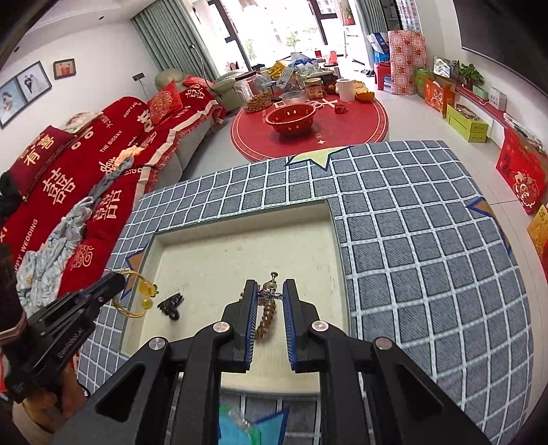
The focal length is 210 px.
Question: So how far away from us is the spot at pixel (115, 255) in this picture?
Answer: Approximately 40.0 centimeters.

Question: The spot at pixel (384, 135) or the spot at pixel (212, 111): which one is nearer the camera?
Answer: The spot at pixel (384, 135) is closest.

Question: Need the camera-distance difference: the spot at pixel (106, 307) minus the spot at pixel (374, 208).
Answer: Just about 5.7 centimeters.

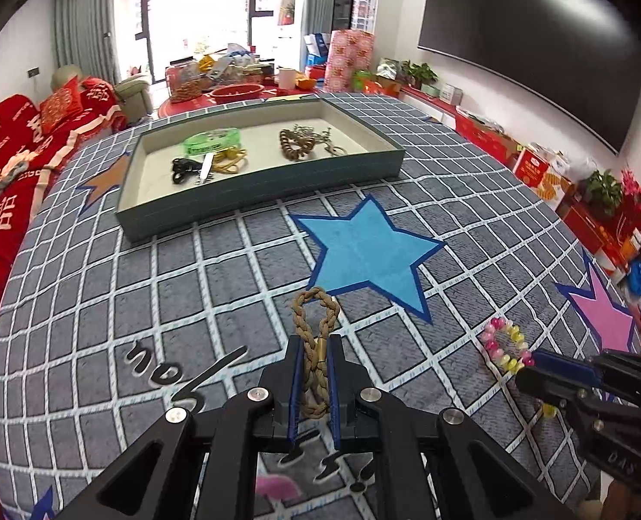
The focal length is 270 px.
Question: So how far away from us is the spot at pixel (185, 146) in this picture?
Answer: Approximately 27.0 centimeters.

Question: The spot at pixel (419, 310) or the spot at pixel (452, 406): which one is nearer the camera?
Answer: The spot at pixel (452, 406) is closest.

